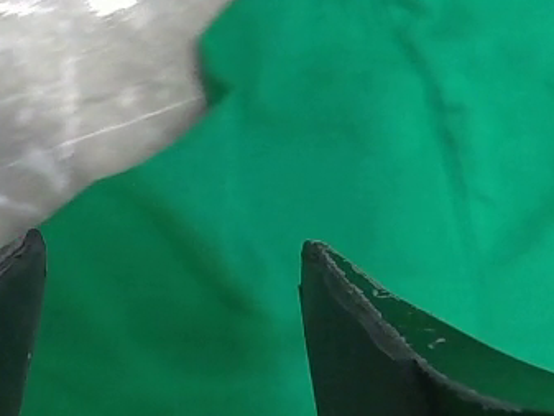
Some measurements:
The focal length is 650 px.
depth of the spot at [140, 79]: 167 mm
the spot at [132, 209] depth: 172 mm
the spot at [318, 171] depth (from camera): 191 mm
the spot at [456, 132] depth value: 206 mm
depth to the spot at [184, 74]: 172 mm
closer to viewer the spot at [189, 28] vs the spot at [508, 112]: the spot at [189, 28]
